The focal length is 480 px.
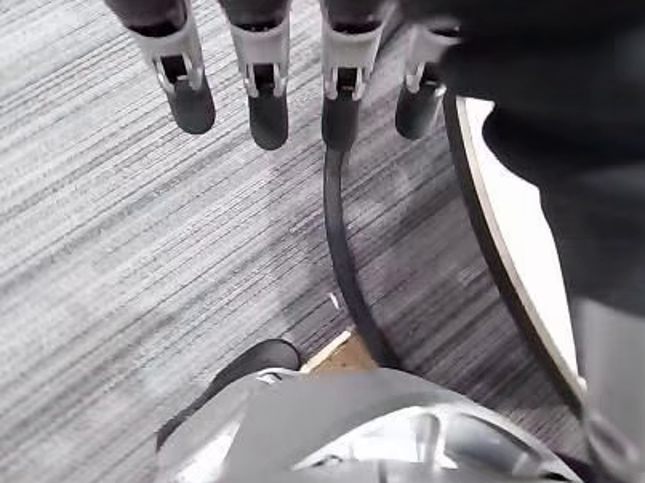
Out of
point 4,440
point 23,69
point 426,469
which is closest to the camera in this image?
point 426,469

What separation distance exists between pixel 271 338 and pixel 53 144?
332mm

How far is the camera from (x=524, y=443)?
0.511 ft

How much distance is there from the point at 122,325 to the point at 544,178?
543mm

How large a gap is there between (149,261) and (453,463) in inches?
18.54

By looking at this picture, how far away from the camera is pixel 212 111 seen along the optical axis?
17.2 cm

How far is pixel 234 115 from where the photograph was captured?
588mm

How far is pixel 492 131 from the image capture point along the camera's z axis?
0.071 meters

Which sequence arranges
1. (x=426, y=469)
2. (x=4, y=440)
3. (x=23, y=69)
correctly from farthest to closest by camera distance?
(x=23, y=69), (x=4, y=440), (x=426, y=469)

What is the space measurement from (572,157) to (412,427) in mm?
108

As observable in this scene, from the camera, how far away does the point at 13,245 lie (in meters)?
0.534

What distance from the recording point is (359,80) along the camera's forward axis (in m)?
0.163

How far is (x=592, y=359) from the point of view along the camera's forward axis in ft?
0.255

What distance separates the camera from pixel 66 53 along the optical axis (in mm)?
574

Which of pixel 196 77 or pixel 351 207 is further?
pixel 351 207

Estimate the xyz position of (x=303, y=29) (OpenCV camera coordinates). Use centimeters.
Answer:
(-2.4, -26.5, 61.6)

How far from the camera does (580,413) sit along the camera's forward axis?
251 mm

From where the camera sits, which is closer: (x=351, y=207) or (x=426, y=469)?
(x=426, y=469)

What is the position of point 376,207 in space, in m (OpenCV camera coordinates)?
(0.066, -0.042, 0.590)

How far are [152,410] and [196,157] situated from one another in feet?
0.954

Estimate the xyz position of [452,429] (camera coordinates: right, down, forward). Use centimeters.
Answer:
(4.0, 5.8, 14.7)

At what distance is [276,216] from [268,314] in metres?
0.115
